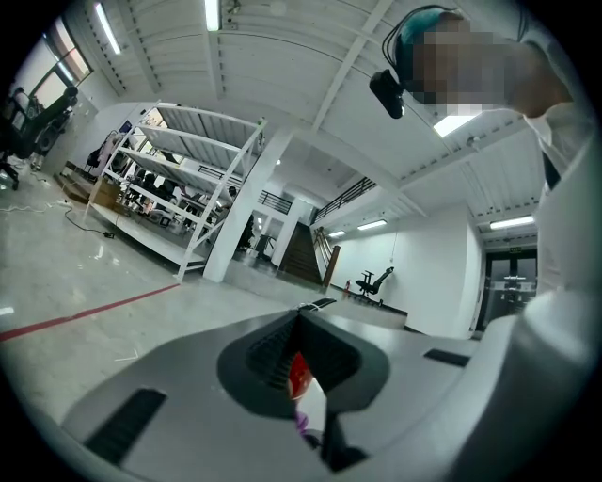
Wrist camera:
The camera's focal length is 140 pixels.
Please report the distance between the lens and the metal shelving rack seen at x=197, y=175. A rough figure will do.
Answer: 4 feet.
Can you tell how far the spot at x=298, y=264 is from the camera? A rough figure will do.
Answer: 14 feet.
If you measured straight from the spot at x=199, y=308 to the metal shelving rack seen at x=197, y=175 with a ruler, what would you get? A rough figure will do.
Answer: 4 feet.
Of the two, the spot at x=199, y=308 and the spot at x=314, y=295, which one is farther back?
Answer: The spot at x=314, y=295.
